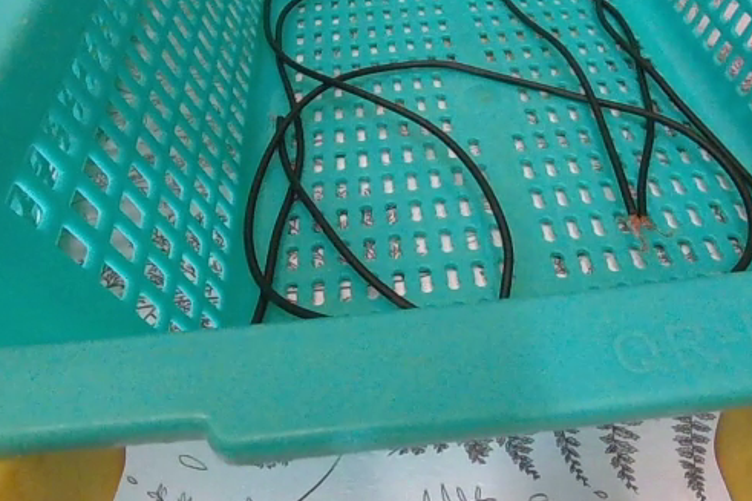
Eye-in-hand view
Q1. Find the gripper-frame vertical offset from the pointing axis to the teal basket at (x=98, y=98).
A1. Move 3.2 cm up.

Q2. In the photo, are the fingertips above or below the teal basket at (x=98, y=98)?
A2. In the photo, the fingertips are below the teal basket at (x=98, y=98).

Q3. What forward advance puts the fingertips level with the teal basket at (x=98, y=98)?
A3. Approximately 7.3 cm.

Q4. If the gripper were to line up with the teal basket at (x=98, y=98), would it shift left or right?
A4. For the teal basket at (x=98, y=98), it's left.

